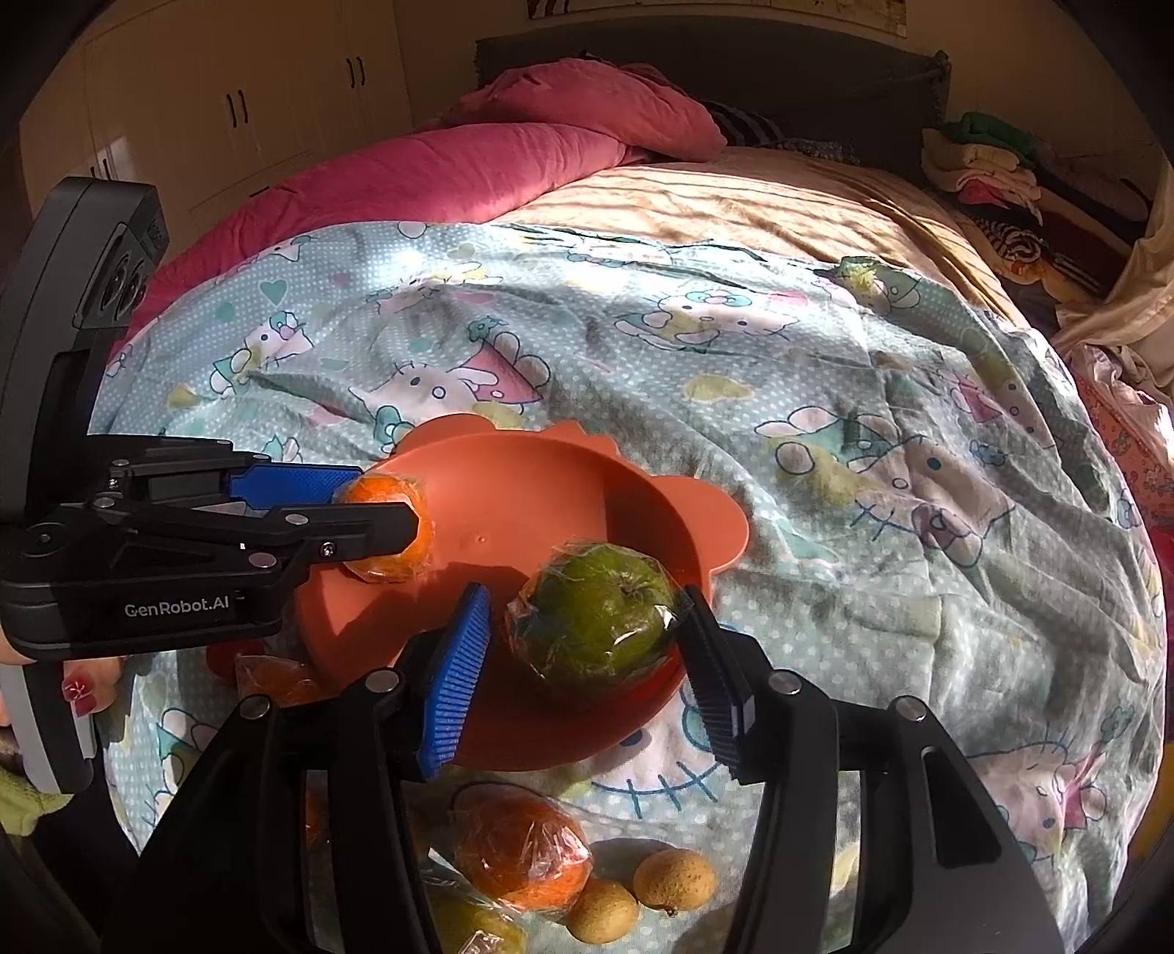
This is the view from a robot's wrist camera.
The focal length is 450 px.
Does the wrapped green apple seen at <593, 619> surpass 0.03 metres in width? Yes.
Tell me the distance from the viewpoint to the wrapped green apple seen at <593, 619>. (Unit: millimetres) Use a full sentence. The wrapped green apple seen at <593, 619> appears at a camera distance of 98 millimetres.
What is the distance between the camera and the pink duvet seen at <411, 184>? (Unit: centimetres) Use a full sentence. The distance between the lens and the pink duvet seen at <411, 184> is 43.5 centimetres.
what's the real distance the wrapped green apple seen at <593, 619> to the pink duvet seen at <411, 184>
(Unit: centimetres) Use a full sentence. The real-world distance between the wrapped green apple seen at <593, 619> and the pink duvet seen at <411, 184> is approximately 56.4 centimetres.
